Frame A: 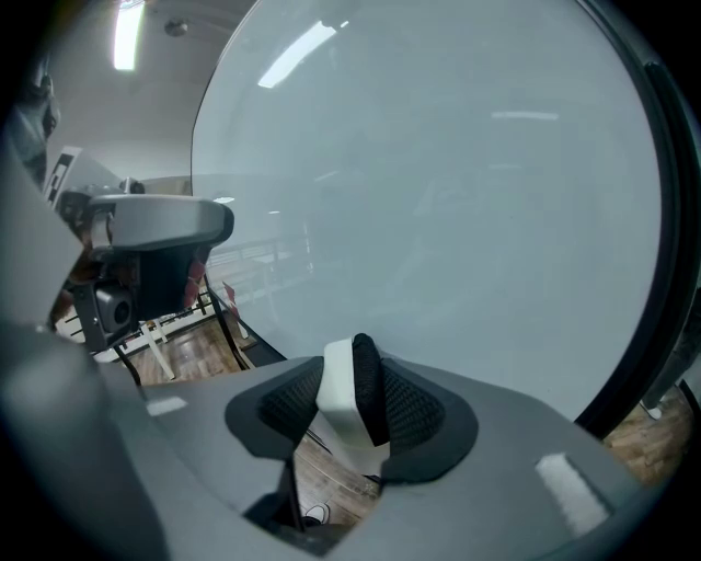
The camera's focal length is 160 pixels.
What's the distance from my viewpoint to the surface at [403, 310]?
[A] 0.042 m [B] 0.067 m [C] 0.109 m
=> [C]
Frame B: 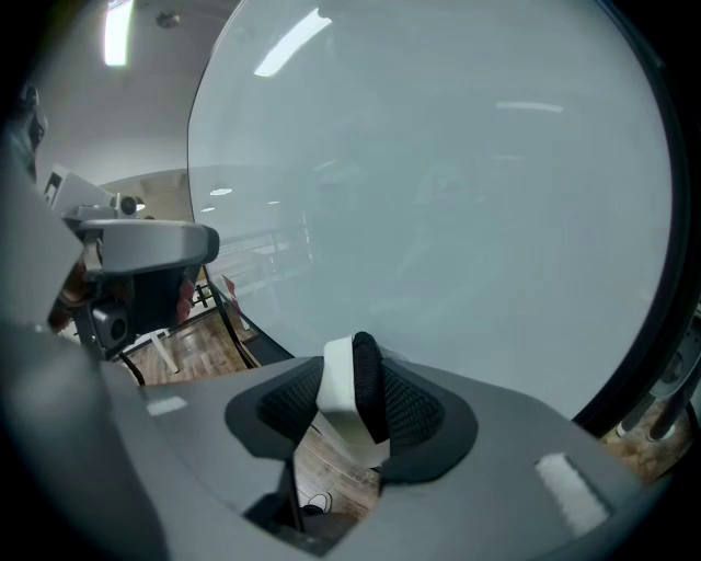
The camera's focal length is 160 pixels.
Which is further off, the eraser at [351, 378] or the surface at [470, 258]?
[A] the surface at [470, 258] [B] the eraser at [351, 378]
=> [B]
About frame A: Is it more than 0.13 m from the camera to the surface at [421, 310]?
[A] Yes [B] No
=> [B]
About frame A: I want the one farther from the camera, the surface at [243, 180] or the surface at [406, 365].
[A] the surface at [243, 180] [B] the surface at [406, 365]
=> [A]
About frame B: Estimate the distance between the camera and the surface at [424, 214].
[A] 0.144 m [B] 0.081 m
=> [B]
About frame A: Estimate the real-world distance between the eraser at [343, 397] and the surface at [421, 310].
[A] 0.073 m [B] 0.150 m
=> [A]
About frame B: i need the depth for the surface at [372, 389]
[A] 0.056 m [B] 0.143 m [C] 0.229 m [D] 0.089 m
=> [D]
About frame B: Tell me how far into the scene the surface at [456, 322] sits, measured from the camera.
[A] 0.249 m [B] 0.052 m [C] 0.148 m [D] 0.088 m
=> [D]
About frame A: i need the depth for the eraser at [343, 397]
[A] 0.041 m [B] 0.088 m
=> [B]
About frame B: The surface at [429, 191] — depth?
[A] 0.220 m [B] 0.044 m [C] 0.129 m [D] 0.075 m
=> [D]
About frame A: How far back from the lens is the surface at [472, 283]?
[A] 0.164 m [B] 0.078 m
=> [B]
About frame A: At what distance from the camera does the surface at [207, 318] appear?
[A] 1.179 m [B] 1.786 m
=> [B]
